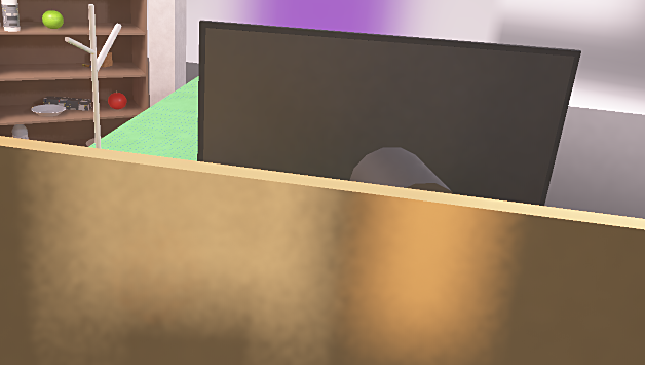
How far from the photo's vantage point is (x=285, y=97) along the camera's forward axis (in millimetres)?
860

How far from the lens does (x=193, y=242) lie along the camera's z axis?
478 mm

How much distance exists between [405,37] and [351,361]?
0.501m

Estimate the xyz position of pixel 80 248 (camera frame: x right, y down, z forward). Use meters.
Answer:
(-0.200, 0.054, 0.494)

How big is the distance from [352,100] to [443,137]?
154 mm

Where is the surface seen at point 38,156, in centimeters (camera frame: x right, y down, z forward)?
(-22.4, -2.1, 46.7)

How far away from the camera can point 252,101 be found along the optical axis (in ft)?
2.818

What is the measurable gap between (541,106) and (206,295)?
0.626 m

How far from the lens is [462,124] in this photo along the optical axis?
2.949 feet

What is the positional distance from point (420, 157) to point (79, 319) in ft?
1.831

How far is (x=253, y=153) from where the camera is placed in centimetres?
89.1

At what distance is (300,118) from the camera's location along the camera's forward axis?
34.45 inches

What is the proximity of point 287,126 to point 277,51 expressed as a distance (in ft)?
0.369

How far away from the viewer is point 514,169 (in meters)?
0.935

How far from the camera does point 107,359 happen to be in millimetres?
535

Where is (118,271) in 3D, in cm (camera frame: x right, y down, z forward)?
(-17.0, 7.4, 49.8)

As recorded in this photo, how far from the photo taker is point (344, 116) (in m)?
0.879
